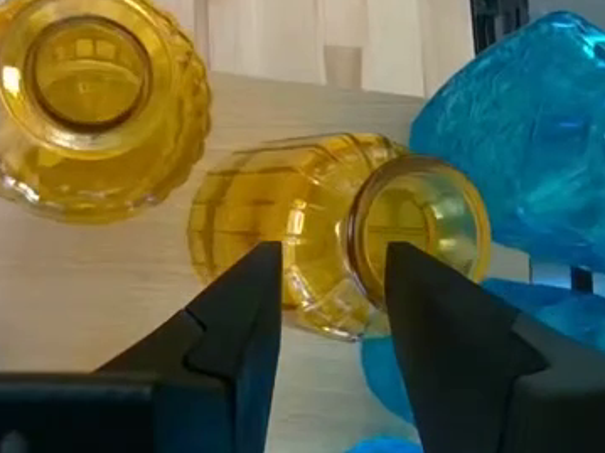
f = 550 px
Measured against the round yellow vase at pixel (80, 98) and the ribbed yellow bottle, the gripper tips sit closer to the ribbed yellow bottle.
My fingers reach the blue vase at pixel (600, 140) once I move 7.5 cm to the right, 1.2 cm up and 4.8 cm forward.
